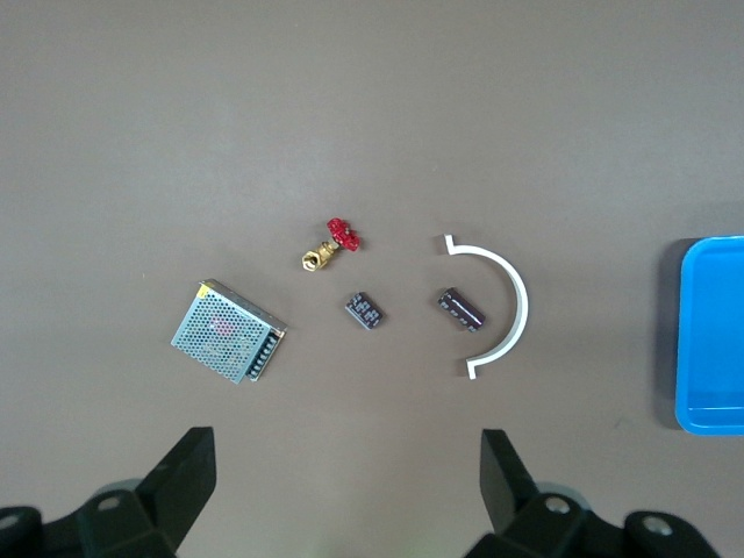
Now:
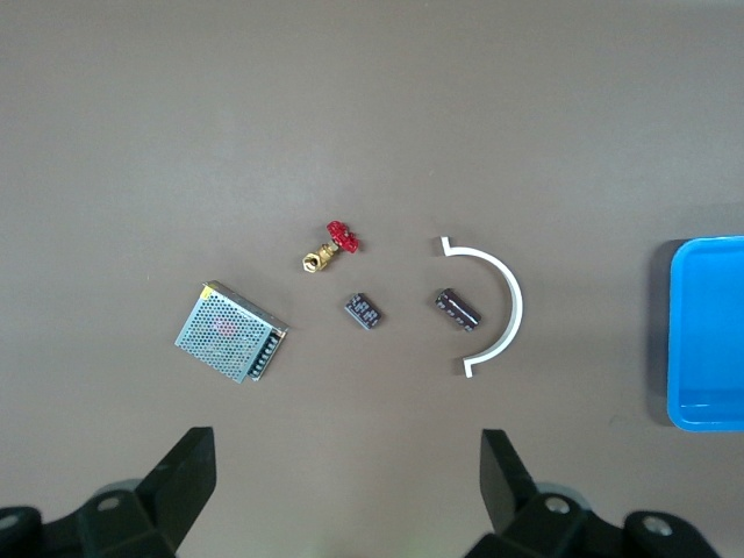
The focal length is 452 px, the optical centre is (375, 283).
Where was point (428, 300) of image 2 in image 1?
[431, 300]
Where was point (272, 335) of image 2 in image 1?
[271, 335]
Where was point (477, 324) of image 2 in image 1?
[481, 325]
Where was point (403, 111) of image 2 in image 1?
[407, 104]
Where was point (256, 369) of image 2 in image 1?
[254, 369]
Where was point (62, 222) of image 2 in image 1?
[54, 218]
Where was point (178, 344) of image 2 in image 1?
[174, 344]
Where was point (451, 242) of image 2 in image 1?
[455, 240]
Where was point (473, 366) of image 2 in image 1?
[477, 368]
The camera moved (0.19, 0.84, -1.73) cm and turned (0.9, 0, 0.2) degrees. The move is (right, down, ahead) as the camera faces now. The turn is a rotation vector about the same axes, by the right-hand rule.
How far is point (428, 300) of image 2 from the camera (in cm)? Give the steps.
Same point in image 1: (431, 300)
Lens distortion: small
With the camera's turn undone = (431, 300) rotated by (-0.9, 0, -0.2) degrees = (431, 307)
Shift in y = 307 - 300 = 7 px, too small to triangulate
Depth ~ 63.9 cm
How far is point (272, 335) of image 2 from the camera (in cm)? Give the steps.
Same point in image 1: (271, 335)
Lens distortion: small
With the camera's turn undone = (271, 335) rotated by (-0.9, 0, -0.2) degrees = (271, 343)
Shift in y = 343 - 335 = 8 px, too small to triangulate
Depth ~ 63.5 cm
